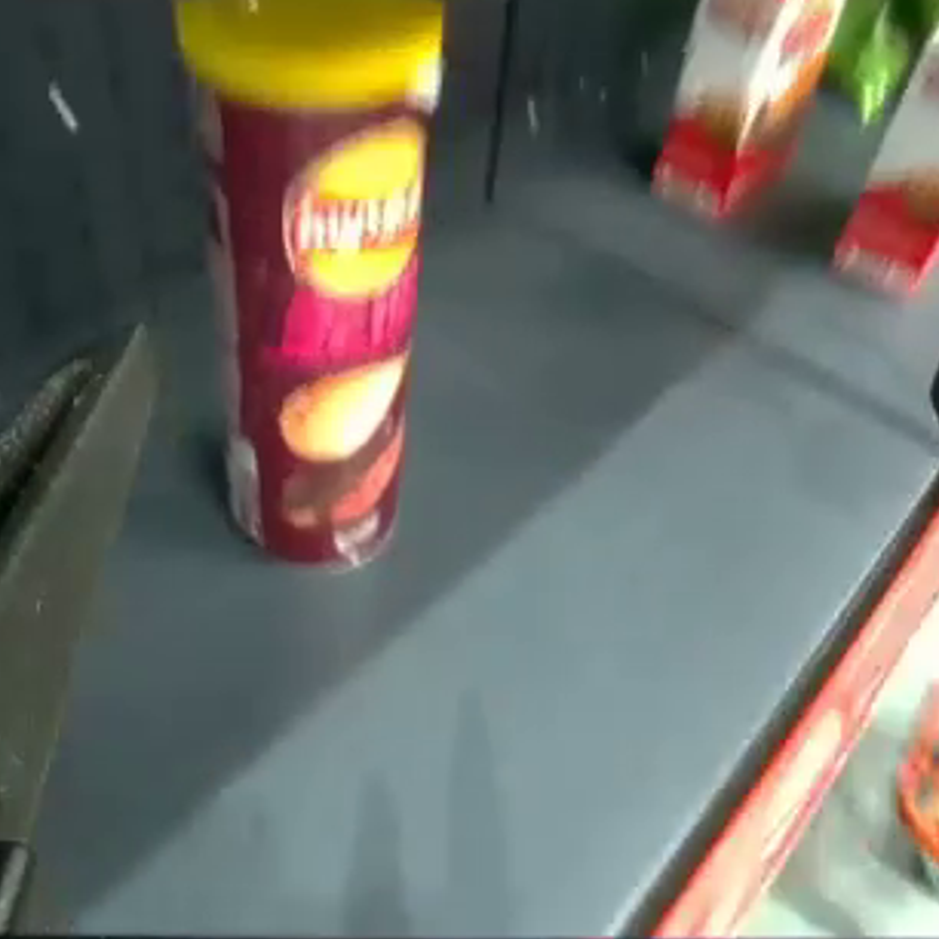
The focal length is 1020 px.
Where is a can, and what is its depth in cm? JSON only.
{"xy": [305, 23], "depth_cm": 22.3}
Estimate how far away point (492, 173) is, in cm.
53.6
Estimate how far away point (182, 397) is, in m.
0.396
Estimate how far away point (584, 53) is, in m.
0.557
